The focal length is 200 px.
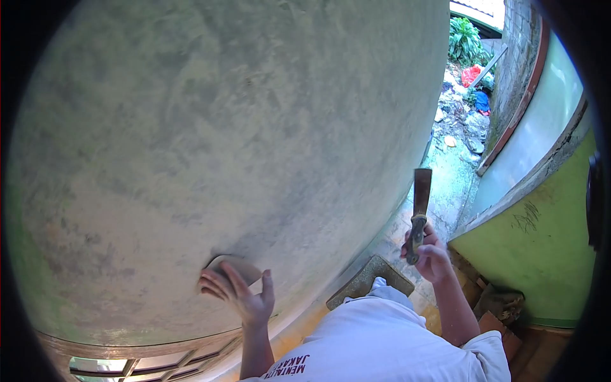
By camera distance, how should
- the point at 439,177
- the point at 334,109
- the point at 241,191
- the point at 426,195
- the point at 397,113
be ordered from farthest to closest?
the point at 439,177, the point at 397,113, the point at 426,195, the point at 334,109, the point at 241,191

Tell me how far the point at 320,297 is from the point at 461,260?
1387mm

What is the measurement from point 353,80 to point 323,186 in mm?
197

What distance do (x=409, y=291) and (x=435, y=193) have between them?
3.336 feet

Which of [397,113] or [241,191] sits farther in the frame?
[397,113]

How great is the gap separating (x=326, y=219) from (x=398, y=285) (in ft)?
3.703

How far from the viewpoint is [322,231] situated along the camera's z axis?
512mm

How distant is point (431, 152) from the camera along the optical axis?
177.1cm

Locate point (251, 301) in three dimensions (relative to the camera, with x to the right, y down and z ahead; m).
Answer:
(-0.089, 0.171, 0.293)

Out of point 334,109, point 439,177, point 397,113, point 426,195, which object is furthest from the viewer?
point 439,177

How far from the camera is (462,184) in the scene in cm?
151.9

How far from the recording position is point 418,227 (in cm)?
31.2

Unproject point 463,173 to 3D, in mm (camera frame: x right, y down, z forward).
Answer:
(1697, -284, 1538)

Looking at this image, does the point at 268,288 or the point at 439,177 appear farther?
the point at 439,177

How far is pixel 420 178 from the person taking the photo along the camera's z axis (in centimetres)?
28.8

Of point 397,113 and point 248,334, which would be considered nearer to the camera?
point 248,334

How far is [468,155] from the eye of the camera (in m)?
1.532

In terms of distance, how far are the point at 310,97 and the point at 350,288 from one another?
133.5 cm

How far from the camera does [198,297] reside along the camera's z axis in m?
0.275

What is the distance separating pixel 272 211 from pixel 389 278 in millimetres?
1279

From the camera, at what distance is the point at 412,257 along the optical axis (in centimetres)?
33.0

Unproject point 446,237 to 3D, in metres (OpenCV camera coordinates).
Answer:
(1.317, 0.341, 1.429)

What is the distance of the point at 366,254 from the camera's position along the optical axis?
1.640 metres
